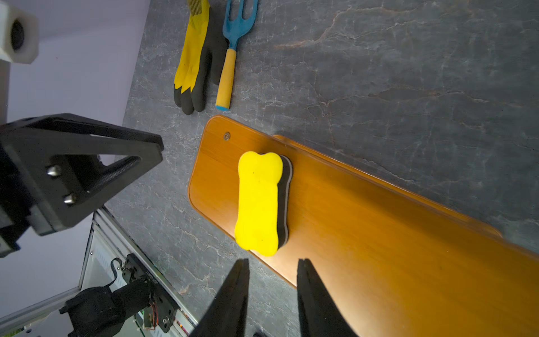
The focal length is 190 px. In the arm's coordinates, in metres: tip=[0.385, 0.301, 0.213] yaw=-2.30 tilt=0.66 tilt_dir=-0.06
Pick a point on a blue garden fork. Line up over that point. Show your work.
Blue garden fork: pixel (233, 44)
Where the gripper would land: (304, 236)
Offset right in the image: about -0.169 m
Offset up in the image: about 0.262 m
Image right, in the arm's axes = (cos(yaw), sin(yaw)) = (cos(-2.30), sin(-2.30)) = (-0.666, -0.746)
Image up, in the arm's axes = (-sin(yaw), cos(yaw)) = (0.746, -0.666)
Move = offset right * image right + offset up * image up = -0.169 * (-0.666, -0.746) + 0.262 * (0.746, -0.666) = (0.308, -0.048) m
New position = tip + move = (0.385, 0.301) + (0.308, -0.048) = (0.693, 0.253) m
Distance to move = sqrt(0.308^2 + (-0.048)^2) = 0.312 m
Lined up already (within 0.02 m)? 0.312 >= 0.02, so no
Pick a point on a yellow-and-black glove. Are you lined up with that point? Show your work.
Yellow-and-black glove: pixel (192, 58)
Where the gripper would land: (304, 236)
Offset right in the image: about -0.260 m
Offset up in the image: about 0.253 m
Image right, in the arm's axes = (cos(yaw), sin(yaw)) = (cos(-2.30), sin(-2.30)) = (-0.666, -0.746)
Image up, in the arm's axes = (-sin(yaw), cos(yaw)) = (0.746, -0.666)
Move = offset right * image right + offset up * image up = -0.260 * (-0.666, -0.746) + 0.253 * (0.746, -0.666) = (0.362, 0.025) m
New position = tip + move = (0.385, 0.301) + (0.362, 0.025) = (0.747, 0.326) m
Distance to move = sqrt(0.362^2 + 0.025^2) = 0.363 m
Lined up (within 0.02 m)? 0.363 >= 0.02, so no
